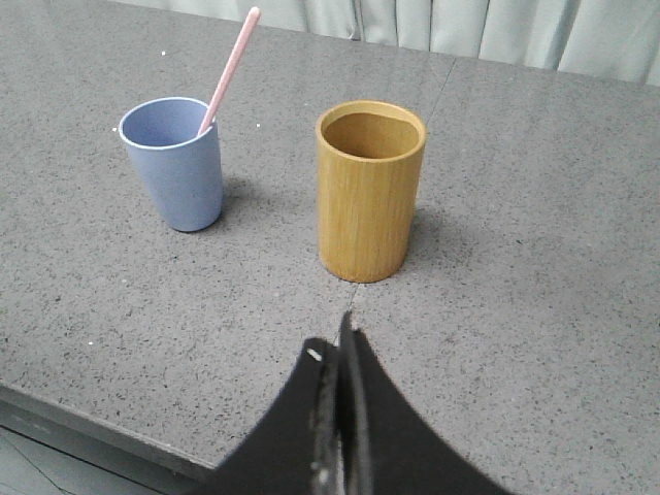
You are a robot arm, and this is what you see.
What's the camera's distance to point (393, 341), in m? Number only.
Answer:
0.395
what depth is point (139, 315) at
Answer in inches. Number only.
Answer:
16.3
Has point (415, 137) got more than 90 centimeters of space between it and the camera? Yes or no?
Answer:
no
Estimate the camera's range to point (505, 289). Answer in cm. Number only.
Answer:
43.2
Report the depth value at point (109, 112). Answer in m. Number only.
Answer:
0.636
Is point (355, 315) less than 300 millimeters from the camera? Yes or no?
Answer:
no
